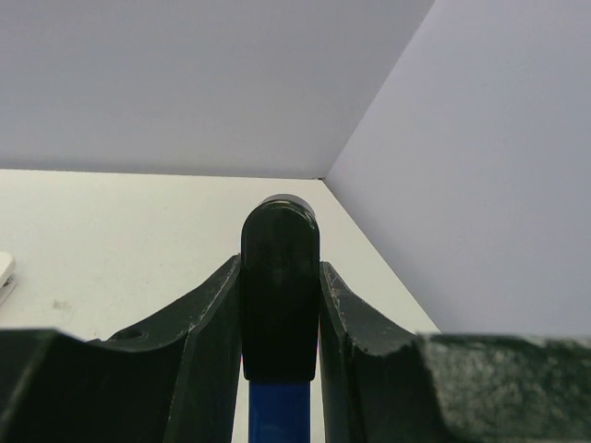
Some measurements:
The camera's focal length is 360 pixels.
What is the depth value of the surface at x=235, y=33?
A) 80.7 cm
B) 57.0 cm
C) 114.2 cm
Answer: B
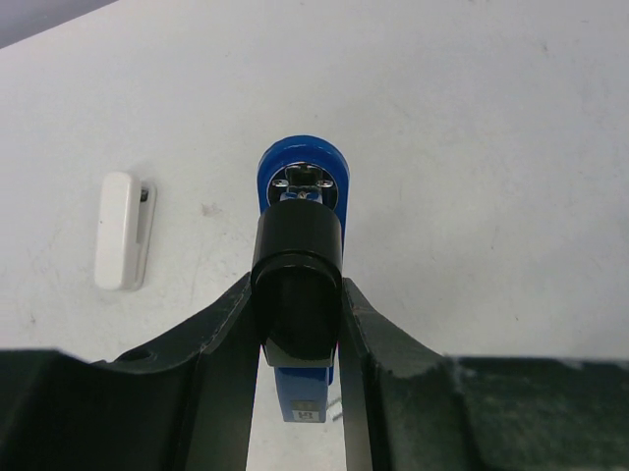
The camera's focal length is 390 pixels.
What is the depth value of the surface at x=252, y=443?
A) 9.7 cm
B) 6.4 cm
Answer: A
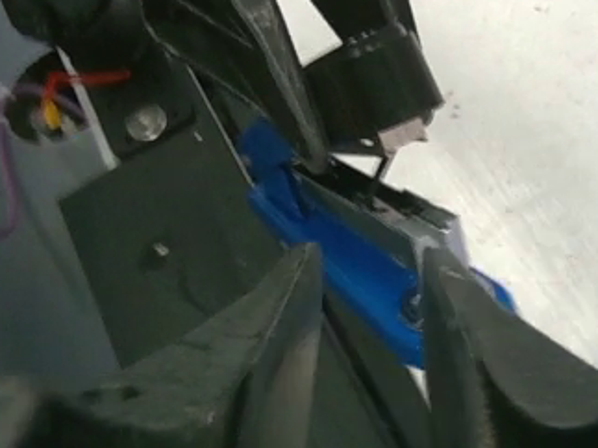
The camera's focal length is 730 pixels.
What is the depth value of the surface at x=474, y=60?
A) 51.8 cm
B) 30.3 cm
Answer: A
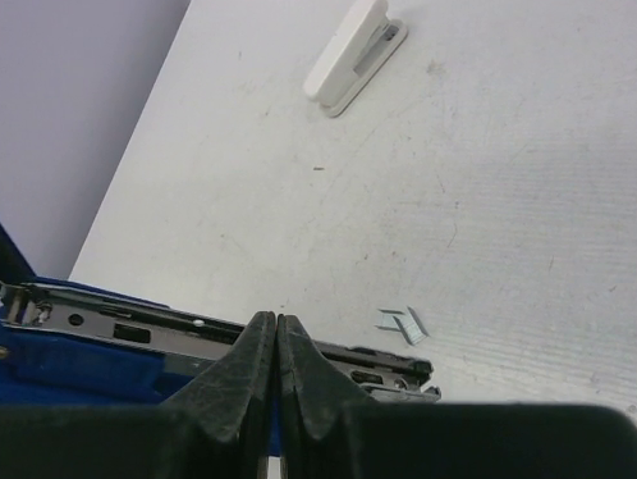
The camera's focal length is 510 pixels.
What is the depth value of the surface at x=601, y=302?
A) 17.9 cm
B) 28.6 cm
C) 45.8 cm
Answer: B
